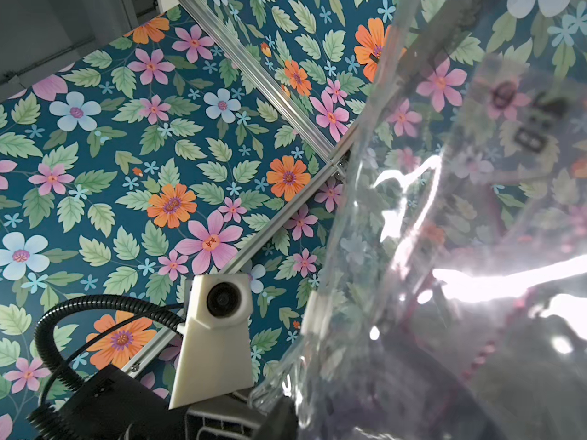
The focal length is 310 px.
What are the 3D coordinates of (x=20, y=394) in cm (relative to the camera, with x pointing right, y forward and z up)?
(-49.7, 68.1, -30.7)

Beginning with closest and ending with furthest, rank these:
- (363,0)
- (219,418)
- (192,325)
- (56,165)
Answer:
(219,418), (192,325), (363,0), (56,165)

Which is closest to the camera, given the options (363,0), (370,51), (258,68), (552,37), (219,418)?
(219,418)

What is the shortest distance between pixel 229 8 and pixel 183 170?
41.6 cm

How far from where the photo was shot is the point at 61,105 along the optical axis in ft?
2.654

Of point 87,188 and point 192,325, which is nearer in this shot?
point 192,325

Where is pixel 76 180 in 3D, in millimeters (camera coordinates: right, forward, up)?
(-454, 778, 76)

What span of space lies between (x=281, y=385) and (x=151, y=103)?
0.820 metres

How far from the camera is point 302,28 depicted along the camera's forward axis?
71.1cm

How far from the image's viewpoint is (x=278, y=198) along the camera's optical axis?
846 millimetres

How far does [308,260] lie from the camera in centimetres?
83.0

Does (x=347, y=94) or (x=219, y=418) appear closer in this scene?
(x=219, y=418)

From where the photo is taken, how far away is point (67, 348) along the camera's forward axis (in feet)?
2.284

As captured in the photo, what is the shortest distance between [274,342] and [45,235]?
1.708 ft

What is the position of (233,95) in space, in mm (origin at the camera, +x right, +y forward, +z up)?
(-148, 887, 308)

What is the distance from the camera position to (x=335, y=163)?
0.850m

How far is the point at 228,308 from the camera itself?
0.215m

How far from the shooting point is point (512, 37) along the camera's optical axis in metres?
0.345

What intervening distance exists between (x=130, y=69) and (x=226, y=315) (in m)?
0.827

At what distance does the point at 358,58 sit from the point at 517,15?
0.337 meters

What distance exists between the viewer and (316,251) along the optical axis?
0.839m

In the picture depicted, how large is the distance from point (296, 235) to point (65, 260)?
19.07 inches
